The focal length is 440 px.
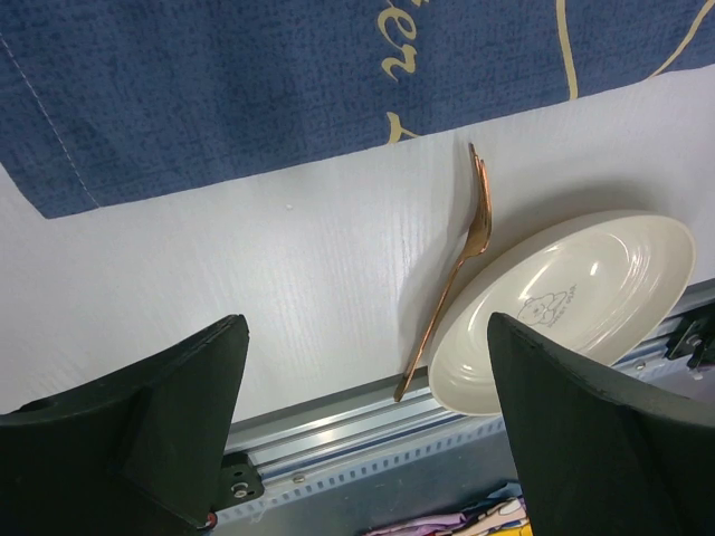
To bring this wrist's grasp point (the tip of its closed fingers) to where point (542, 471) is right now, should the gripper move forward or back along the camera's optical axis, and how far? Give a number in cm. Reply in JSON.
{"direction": "back", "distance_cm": 4.7}

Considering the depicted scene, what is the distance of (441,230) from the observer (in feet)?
0.783

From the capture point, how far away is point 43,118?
0.142 m

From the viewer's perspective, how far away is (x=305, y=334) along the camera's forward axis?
0.867 ft

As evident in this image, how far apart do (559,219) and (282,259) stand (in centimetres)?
16.6

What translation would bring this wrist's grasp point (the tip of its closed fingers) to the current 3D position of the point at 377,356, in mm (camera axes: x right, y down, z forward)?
(9, 42, 153)

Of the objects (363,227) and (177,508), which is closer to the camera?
(177,508)

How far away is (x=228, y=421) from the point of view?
129mm

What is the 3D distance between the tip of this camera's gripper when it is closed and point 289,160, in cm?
7.6

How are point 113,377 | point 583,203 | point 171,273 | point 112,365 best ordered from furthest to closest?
point 583,203 > point 112,365 > point 171,273 > point 113,377

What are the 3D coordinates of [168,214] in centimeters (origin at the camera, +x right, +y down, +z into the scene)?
(-8.3, -2.3, 18.4)

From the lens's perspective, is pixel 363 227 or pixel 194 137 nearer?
pixel 194 137

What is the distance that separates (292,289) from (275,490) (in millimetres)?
233

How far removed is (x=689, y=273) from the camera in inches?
11.70

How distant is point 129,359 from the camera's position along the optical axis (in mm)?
234

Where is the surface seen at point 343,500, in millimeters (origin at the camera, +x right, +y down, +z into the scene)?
(-20, 239, 447)

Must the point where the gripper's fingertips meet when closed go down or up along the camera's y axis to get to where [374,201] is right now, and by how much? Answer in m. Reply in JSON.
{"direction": "up", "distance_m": 0.052}

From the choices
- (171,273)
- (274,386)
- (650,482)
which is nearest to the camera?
(650,482)

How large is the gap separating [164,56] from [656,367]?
0.521m

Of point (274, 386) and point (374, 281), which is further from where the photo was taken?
point (274, 386)

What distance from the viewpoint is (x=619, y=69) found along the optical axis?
0.643 ft

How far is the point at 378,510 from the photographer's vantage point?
49.8 centimetres

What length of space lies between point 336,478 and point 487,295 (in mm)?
241

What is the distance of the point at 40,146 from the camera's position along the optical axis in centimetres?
14.6

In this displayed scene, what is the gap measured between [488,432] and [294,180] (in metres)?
0.360

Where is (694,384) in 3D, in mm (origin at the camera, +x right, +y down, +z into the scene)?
(408, 143, 532)

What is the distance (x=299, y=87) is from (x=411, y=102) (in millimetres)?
46
